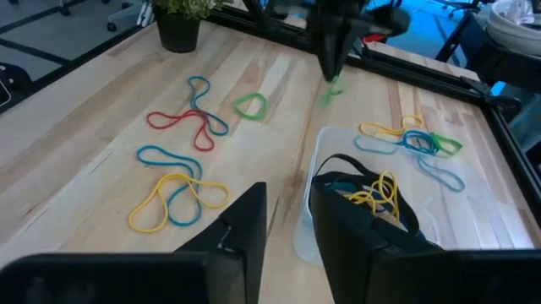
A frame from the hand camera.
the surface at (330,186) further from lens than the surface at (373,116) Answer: No.
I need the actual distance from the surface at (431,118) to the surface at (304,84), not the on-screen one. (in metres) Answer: 0.253 metres.
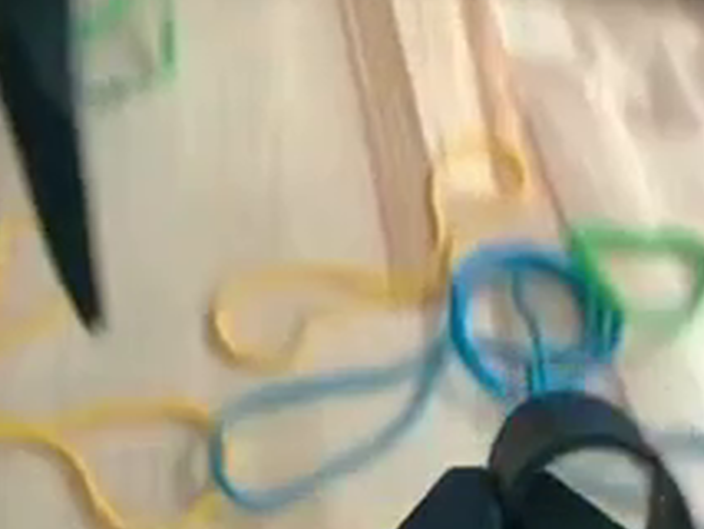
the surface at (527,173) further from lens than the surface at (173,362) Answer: Yes.
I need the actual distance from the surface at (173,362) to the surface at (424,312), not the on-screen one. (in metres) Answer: 0.083 metres.
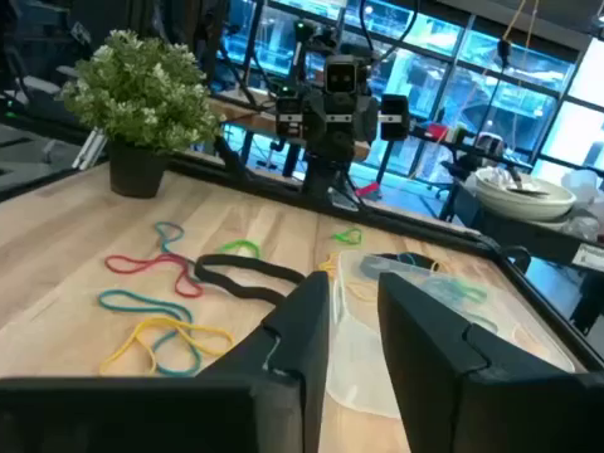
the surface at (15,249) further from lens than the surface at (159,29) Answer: No.
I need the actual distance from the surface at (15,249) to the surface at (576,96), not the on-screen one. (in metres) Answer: 4.732 metres.
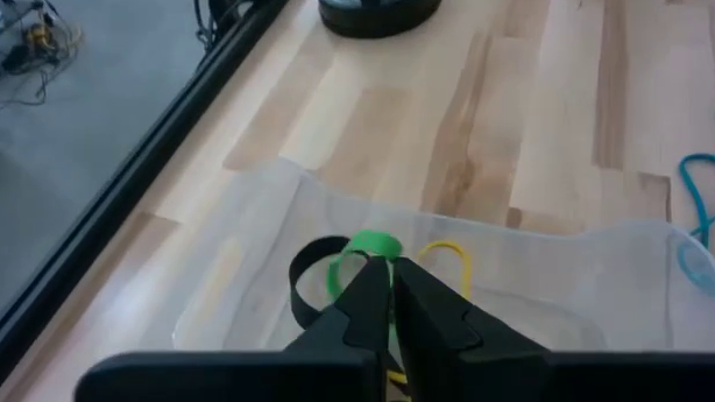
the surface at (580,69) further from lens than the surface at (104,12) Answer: No.
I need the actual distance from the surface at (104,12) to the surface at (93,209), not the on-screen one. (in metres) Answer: 2.920 metres.
